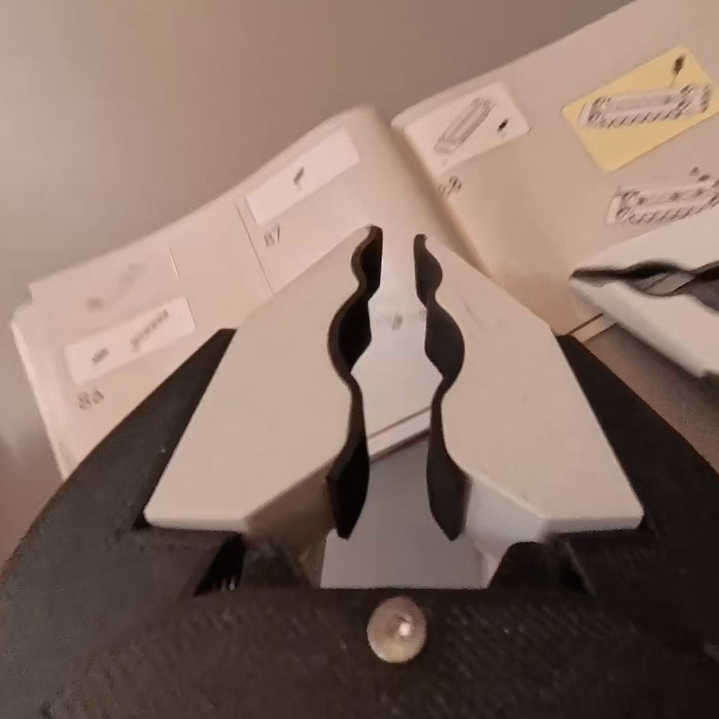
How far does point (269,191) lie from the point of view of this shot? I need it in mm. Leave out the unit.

196

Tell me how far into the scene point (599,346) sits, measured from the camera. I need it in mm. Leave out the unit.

201

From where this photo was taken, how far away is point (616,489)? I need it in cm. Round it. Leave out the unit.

7

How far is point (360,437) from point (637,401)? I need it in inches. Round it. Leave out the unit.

2

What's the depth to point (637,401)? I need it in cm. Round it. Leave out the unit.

8

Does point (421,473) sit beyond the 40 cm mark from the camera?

no

